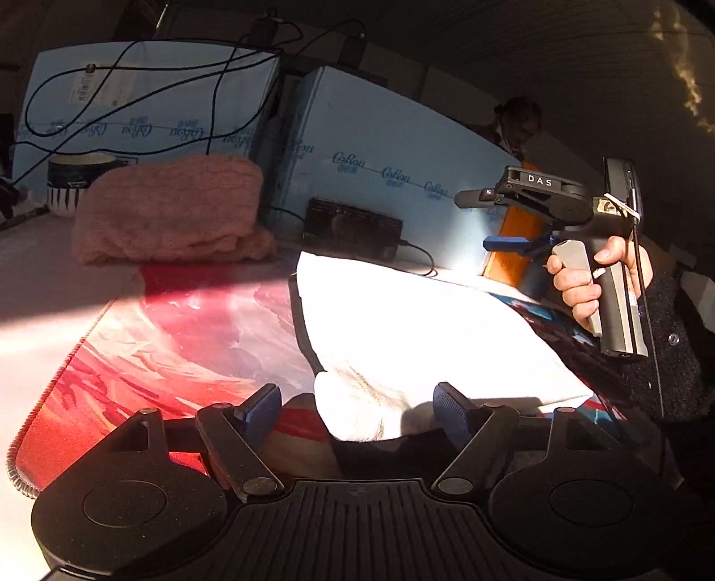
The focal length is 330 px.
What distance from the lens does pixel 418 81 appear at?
11.222 ft

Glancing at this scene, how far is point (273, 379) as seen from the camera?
0.183 metres

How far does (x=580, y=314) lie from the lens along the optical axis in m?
0.237

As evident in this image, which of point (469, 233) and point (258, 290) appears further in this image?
point (469, 233)

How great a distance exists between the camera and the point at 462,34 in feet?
7.465

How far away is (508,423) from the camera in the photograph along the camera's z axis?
0.085m

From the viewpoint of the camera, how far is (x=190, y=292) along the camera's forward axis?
243 millimetres

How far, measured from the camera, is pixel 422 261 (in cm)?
60.2

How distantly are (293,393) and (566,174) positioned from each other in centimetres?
561.9

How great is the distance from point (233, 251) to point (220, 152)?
0.193 m

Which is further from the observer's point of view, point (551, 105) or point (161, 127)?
point (551, 105)

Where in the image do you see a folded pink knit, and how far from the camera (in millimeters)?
(174, 210), 285 millimeters

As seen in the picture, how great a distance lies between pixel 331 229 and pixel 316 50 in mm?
3882

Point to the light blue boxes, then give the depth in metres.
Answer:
(380,148), 0.471 metres

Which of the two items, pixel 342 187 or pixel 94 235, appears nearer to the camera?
pixel 94 235

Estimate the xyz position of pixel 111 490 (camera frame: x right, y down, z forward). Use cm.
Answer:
(-5.1, 3.8, 4.7)

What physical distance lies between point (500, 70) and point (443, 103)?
967 mm

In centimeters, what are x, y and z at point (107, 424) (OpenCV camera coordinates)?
(-11.0, 5.1, 10.9)

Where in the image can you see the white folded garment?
(402,331)

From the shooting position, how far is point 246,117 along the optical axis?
1.289 ft
